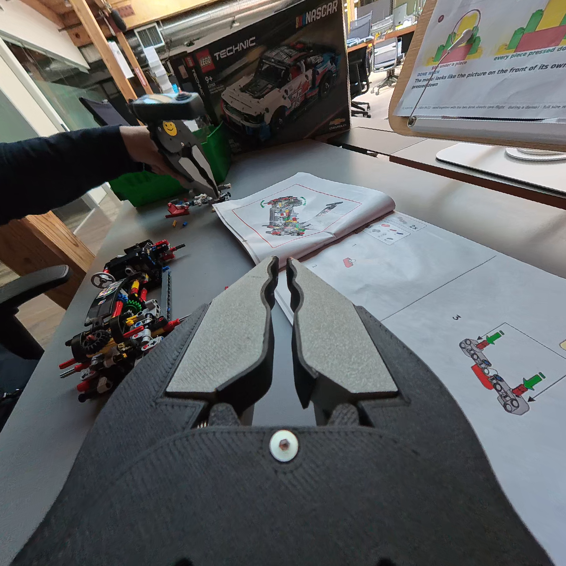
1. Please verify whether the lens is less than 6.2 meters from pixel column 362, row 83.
Yes.
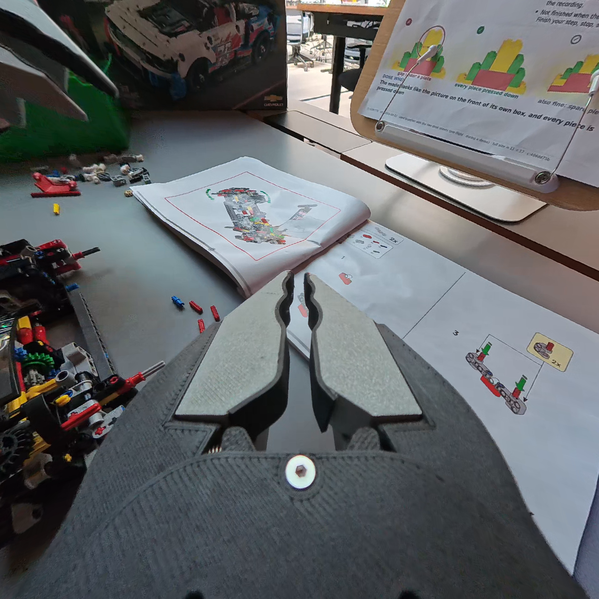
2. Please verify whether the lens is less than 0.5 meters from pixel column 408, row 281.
Yes.
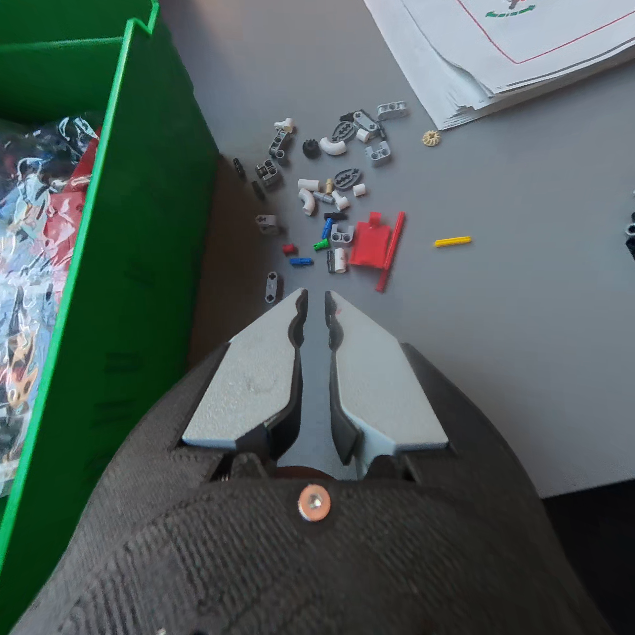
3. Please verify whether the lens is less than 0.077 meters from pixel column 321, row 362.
No.
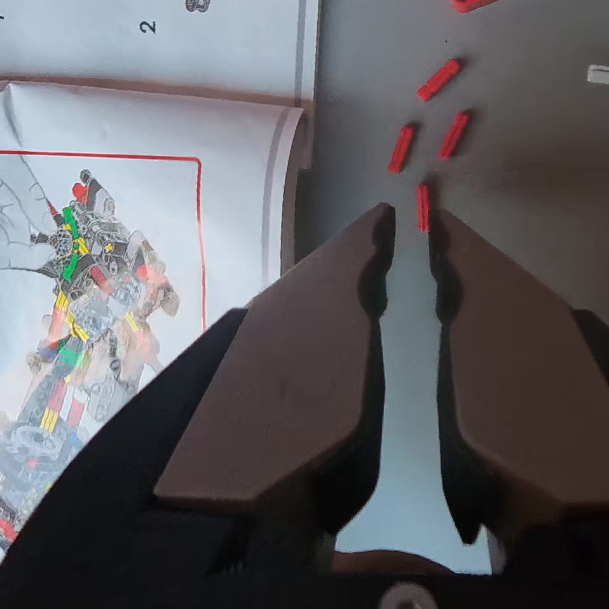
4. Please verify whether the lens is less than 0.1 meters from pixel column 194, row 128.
No.
